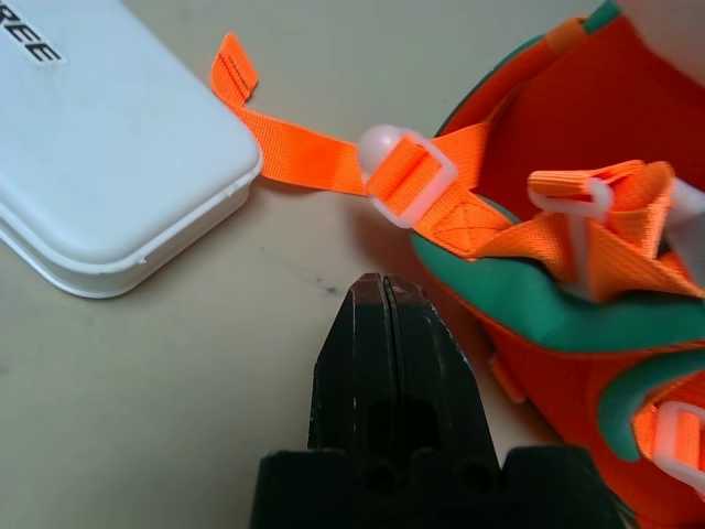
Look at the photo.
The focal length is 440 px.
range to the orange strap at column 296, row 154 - 19.6 cm
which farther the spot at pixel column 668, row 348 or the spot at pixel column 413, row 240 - The spot at pixel column 413, row 240
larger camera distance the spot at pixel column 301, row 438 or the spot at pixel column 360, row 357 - The spot at pixel column 301, row 438
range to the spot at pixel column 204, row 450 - 13.4 cm
